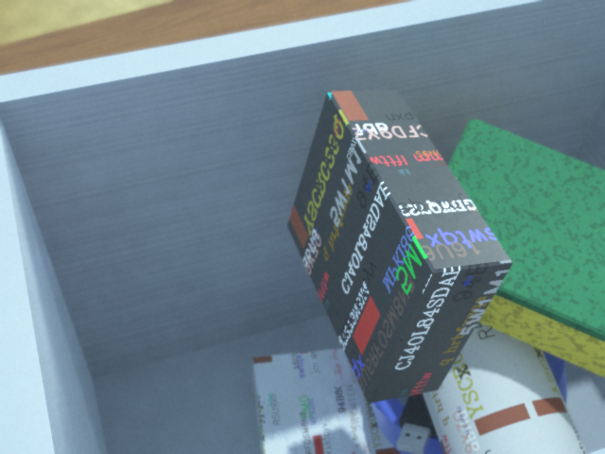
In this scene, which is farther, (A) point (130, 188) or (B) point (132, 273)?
(B) point (132, 273)

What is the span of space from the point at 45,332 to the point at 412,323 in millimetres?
118

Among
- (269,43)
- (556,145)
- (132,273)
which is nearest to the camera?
(269,43)

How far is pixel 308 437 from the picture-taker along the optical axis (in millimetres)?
415

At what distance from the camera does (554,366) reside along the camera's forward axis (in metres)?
0.38

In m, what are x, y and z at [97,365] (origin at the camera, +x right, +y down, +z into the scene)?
(-0.112, 0.076, 0.450)

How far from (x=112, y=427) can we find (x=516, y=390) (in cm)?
22.9

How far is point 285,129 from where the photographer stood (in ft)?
1.13

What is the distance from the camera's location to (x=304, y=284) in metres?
0.45

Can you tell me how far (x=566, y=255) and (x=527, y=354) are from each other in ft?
0.15

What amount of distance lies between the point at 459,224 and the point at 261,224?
6.01 inches

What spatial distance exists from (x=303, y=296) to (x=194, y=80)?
0.618ft

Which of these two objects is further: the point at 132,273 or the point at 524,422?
the point at 132,273

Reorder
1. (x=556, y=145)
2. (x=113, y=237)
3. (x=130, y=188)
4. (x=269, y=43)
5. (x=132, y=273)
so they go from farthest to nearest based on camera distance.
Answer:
1. (x=556, y=145)
2. (x=132, y=273)
3. (x=113, y=237)
4. (x=130, y=188)
5. (x=269, y=43)

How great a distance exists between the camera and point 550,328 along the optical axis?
30.6 centimetres

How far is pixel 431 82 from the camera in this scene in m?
0.35

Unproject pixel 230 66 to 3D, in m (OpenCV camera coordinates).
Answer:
(-0.027, -0.060, 0.306)

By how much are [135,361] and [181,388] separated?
0.03 meters

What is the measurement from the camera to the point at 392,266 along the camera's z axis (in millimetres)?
263

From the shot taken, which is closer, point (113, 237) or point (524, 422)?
point (524, 422)

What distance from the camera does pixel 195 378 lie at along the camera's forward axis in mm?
462

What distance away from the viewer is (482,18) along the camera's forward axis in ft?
1.08

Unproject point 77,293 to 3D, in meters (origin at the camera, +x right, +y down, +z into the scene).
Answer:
(-0.107, 0.032, 0.390)
